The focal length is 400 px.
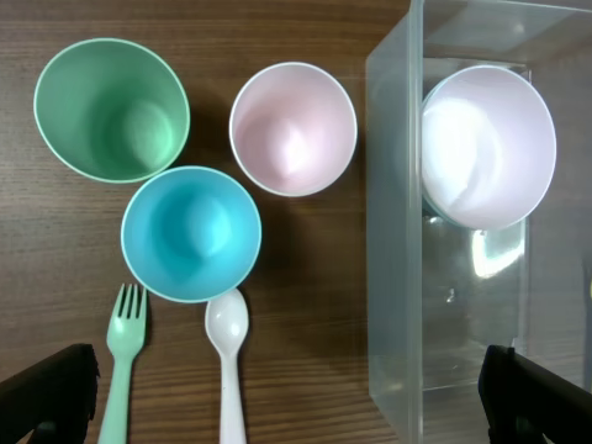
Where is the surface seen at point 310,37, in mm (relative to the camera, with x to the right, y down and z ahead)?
(11, -146, 316)

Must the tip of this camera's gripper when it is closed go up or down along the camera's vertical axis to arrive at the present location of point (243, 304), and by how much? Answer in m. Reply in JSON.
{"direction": "down", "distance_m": 0.029}

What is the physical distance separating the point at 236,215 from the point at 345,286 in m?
0.12

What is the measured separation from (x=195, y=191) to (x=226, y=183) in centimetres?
5.5

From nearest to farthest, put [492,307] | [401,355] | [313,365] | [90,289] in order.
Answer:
[401,355] < [90,289] < [313,365] < [492,307]

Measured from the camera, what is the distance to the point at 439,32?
0.29 m

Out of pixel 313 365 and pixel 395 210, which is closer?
pixel 395 210

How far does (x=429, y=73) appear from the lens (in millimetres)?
337

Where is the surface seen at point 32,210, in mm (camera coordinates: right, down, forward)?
(-185, -8, 277)

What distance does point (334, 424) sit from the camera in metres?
0.34

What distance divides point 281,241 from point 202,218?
64mm

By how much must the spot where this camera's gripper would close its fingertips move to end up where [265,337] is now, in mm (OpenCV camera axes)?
(-22, 59, 225)

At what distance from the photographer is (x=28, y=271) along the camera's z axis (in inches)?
10.96

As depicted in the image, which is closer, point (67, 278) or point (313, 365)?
point (67, 278)

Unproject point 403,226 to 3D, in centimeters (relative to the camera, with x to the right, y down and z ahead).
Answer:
(6.7, 0.3, 25.1)

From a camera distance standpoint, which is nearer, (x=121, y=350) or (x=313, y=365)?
(x=121, y=350)

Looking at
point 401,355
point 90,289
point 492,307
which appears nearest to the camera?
point 401,355

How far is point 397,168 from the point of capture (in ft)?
0.88

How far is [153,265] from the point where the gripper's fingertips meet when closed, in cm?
16.9

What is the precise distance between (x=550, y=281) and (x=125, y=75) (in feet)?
1.32

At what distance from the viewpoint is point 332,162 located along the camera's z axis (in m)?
0.26

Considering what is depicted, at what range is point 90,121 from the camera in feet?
0.85

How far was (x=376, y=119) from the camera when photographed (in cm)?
30.6

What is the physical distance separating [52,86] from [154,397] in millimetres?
228

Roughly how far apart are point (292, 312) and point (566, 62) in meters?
0.30

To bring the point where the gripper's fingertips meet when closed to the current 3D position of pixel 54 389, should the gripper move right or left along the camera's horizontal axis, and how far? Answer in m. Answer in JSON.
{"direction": "left", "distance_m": 0.046}

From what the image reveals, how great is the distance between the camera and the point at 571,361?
1.290ft
